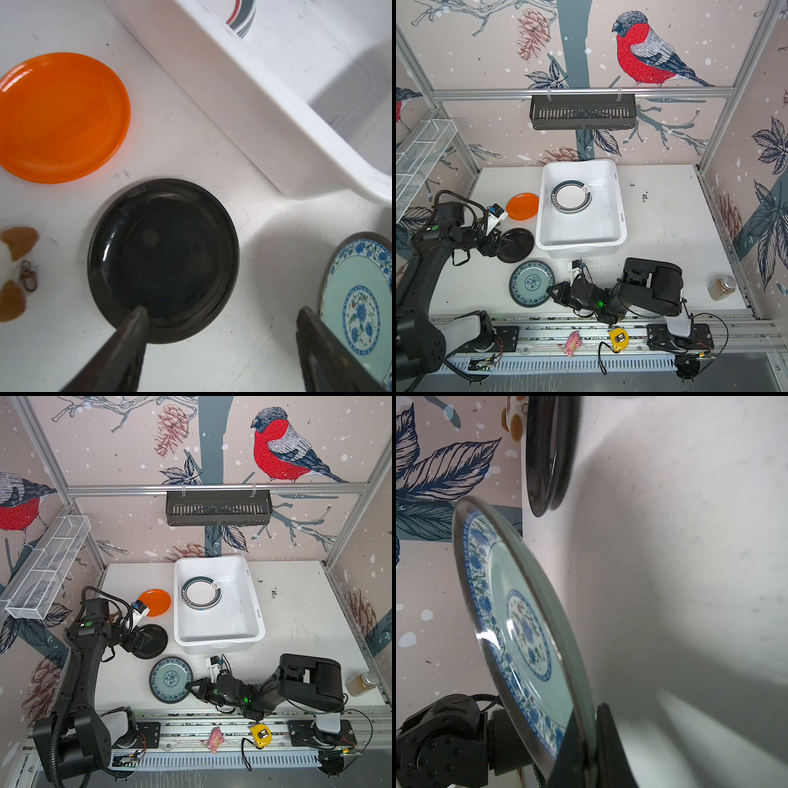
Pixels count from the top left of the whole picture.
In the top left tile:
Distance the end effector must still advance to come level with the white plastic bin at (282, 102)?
7.5 centimeters
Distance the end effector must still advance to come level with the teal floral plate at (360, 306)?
8.3 centimeters
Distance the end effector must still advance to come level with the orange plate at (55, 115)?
20.6 centimeters
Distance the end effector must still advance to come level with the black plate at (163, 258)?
11.9 centimeters
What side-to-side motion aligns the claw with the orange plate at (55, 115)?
18.9 centimeters left
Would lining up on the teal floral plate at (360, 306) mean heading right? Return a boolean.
true
